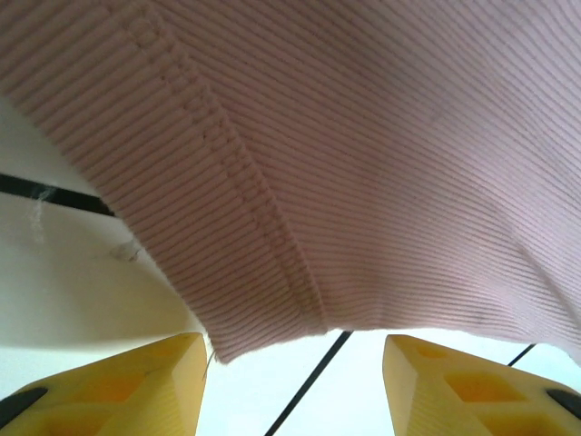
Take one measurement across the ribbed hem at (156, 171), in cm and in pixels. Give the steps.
Actual size: about 2.8 cm
Endpoints: (111, 208), (225, 115)
Size in the image = sqrt((225 - 111)^2 + (208 - 115)^2) = 147 px
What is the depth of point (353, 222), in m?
0.09
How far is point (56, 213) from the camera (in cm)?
7.0
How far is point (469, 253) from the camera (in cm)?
10.6
